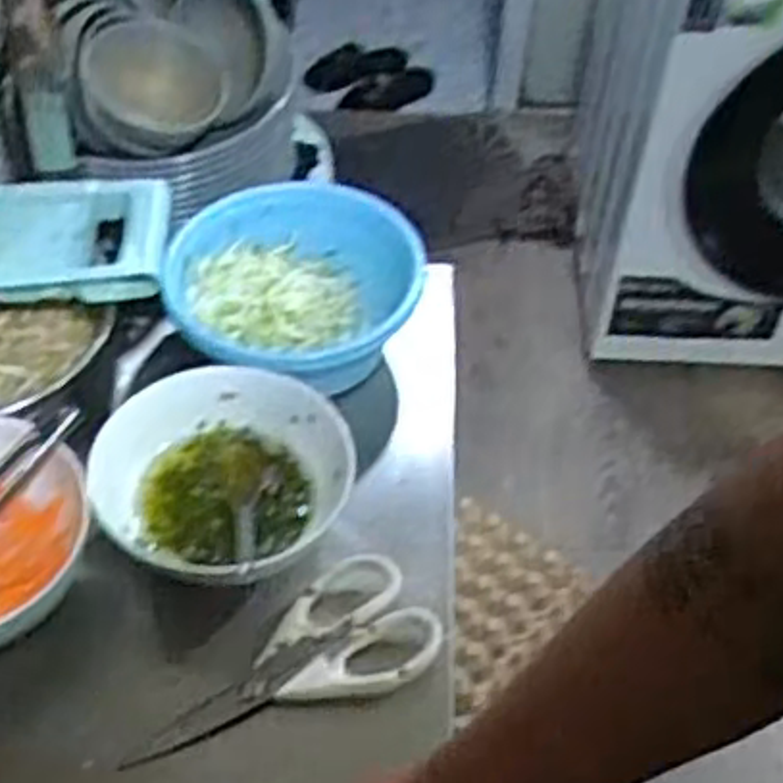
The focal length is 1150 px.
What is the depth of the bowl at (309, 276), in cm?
88.5
